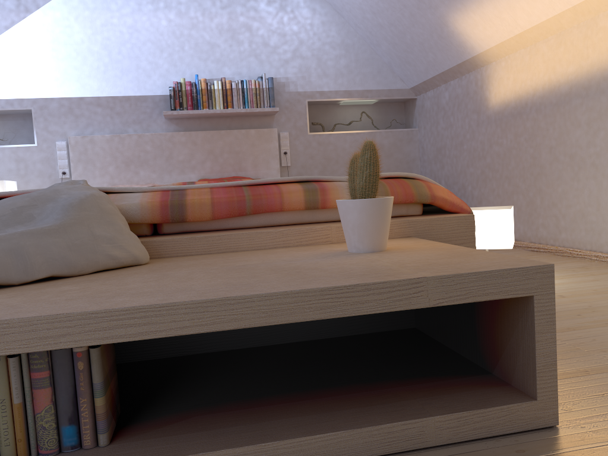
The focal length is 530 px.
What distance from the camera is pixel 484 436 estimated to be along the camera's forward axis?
0.95 metres

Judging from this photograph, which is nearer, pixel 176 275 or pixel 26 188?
pixel 176 275

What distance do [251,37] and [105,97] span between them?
1.29m

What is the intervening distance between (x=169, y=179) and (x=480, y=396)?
3.63 meters

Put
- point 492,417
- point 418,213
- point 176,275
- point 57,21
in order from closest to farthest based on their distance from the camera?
point 492,417, point 176,275, point 418,213, point 57,21

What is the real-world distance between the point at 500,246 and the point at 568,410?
1.26m

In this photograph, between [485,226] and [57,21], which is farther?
[57,21]

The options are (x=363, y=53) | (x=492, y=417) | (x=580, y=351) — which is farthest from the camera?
(x=363, y=53)

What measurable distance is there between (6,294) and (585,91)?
9.18ft

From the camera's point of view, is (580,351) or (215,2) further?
(215,2)

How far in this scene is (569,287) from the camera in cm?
215

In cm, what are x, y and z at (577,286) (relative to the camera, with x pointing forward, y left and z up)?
(216, -112, -24)

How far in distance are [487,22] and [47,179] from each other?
342 cm

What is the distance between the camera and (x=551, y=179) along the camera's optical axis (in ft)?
10.0

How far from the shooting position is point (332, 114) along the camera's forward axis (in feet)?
16.1

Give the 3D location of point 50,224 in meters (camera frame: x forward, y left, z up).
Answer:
(1.20, 0.58, 0.01)

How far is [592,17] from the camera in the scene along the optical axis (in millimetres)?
2651

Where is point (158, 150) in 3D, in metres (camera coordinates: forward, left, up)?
(4.23, 1.17, 0.62)

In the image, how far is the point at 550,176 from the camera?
3058 millimetres

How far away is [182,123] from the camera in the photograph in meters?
4.35

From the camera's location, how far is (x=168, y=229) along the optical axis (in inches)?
61.7

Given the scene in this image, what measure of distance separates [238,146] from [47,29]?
5.63 ft

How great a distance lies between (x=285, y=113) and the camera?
4.52m
